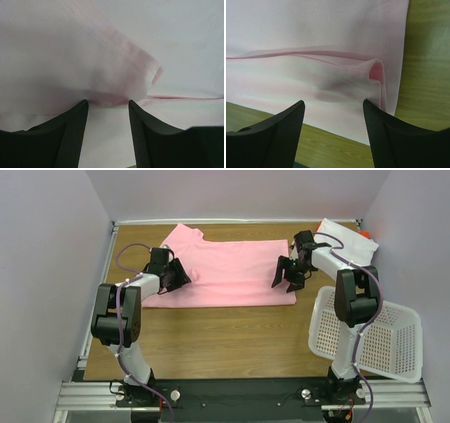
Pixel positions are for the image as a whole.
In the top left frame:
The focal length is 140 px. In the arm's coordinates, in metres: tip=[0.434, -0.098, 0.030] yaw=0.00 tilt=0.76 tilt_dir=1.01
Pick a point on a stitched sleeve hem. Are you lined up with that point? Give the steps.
Stitched sleeve hem: pixel (140, 64)
Going straight down, the gripper lands at: (100, 97)
Error right in the picture: about 0.054 m
Error up in the picture: about 0.037 m
Picture right, in the arm's axes = (cos(yaw), sin(yaw)) = (cos(0.00), sin(0.00)) = (1.000, 0.000)
Picture up, in the arm's axes = (-sin(yaw), cos(yaw)) = (0.000, 1.000)
Move = error right * picture right + error up * picture up = 0.054 * (1.000, 0.000) + 0.037 * (0.000, 1.000) = (0.054, 0.037) m
New position = tip + move = (0.434, -0.098) + (0.054, 0.037) = (0.488, -0.061) m
Length of the move = sqrt(0.054^2 + 0.037^2) = 0.065 m
Lined up (within 0.02 m)? 0.065 >= 0.02, so no
